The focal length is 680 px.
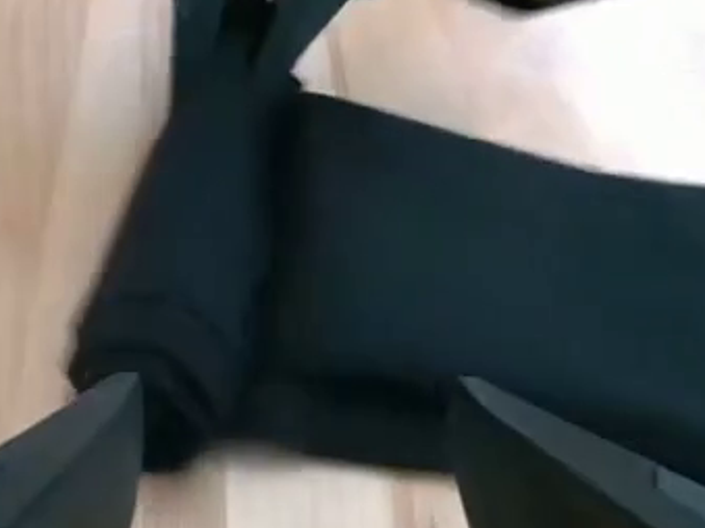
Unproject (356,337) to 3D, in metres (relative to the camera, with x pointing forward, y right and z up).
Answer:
(0.177, 0.000, -0.019)

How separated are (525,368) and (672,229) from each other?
0.093 metres

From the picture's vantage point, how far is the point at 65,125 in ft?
0.650

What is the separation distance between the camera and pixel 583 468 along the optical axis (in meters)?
0.079

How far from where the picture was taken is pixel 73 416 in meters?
0.081

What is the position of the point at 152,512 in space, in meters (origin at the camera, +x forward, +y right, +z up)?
(0.139, -0.043, -0.053)

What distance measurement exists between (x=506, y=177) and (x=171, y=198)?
124mm

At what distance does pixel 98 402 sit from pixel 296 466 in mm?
78

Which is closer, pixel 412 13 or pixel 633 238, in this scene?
pixel 633 238

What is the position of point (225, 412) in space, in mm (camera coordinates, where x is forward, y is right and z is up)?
(150, -29, -34)

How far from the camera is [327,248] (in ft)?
0.638

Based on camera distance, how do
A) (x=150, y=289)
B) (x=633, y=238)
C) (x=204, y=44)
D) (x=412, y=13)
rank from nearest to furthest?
(x=150, y=289) < (x=204, y=44) < (x=633, y=238) < (x=412, y=13)

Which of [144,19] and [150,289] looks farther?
[144,19]

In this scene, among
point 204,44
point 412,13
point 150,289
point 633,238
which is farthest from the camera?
point 412,13

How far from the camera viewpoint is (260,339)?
0.168 meters

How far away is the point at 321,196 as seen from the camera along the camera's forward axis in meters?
0.208

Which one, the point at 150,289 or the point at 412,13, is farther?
the point at 412,13

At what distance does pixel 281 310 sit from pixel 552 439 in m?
0.099

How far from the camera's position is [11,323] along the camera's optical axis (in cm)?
15.4

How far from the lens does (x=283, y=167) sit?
210 mm

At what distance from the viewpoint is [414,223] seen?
0.214m
